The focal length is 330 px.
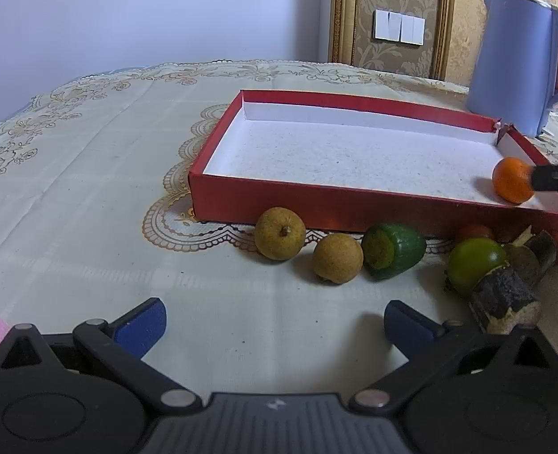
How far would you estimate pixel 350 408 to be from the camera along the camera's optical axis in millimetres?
60

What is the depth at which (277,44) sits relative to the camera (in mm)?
852

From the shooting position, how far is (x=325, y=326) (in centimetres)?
14.8

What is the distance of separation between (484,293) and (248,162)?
19.8cm

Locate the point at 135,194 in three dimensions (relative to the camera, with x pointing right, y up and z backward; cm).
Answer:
(-10.6, 2.4, -22.9)

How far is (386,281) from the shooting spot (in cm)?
17.1

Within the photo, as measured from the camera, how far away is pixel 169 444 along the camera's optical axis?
0.152 feet

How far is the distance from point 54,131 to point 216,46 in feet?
2.04

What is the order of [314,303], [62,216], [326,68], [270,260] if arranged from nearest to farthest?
[314,303] < [270,260] < [62,216] < [326,68]

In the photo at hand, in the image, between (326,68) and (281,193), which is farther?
(326,68)

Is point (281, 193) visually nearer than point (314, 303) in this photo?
No

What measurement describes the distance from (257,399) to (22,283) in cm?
17.6

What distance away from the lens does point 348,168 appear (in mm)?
261

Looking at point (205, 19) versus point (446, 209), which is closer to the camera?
point (446, 209)

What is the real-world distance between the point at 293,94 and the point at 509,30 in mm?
362

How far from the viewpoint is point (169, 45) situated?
792 mm

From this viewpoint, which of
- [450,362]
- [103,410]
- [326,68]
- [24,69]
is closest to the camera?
[103,410]

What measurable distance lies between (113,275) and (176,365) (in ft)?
0.23

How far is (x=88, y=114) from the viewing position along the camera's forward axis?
38.4 centimetres

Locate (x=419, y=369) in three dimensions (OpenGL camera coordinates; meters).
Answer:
(0.034, -0.034, -0.070)

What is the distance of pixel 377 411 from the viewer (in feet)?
0.19

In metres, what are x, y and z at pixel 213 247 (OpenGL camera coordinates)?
(-0.038, -0.012, -0.188)

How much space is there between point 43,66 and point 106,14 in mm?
251
